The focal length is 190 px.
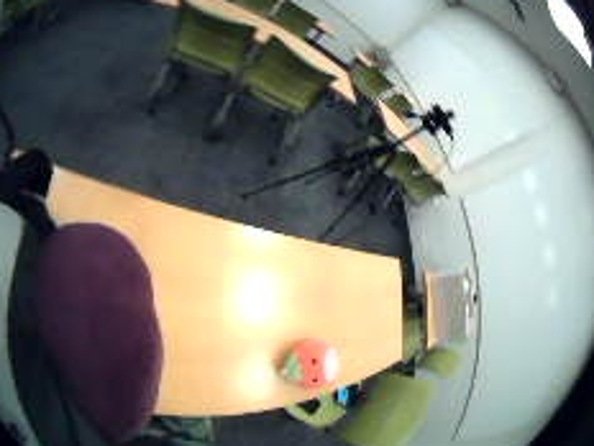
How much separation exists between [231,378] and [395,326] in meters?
0.72

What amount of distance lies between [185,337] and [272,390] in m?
0.25

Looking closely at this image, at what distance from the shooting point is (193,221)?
39.6cm

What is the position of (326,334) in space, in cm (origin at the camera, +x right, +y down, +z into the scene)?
(9.3, 32.3, 51.5)

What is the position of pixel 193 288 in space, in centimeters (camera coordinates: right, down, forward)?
(-21.4, 13.9, 35.6)

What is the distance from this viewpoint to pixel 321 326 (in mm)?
513

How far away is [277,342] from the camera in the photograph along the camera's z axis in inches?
16.75

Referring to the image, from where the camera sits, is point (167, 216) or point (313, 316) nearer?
point (167, 216)

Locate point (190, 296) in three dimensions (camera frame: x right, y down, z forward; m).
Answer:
(-0.217, 0.154, 0.347)

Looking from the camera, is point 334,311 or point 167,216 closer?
point 167,216

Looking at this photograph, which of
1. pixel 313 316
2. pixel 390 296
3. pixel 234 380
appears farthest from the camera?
pixel 390 296

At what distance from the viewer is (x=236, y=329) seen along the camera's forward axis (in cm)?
38.1

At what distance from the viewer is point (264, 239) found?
496mm

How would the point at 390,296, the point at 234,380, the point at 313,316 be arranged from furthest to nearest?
the point at 390,296, the point at 313,316, the point at 234,380

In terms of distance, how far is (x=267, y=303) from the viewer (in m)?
0.44

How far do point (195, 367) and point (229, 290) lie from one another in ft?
0.61

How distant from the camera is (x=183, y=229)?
14.86 inches

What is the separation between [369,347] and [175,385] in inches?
24.72

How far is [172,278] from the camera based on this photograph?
1.102ft

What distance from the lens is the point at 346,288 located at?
2.023 feet

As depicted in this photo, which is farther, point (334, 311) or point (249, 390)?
point (334, 311)

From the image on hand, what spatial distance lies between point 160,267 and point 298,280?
0.35m

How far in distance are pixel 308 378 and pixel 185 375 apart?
0.28 m
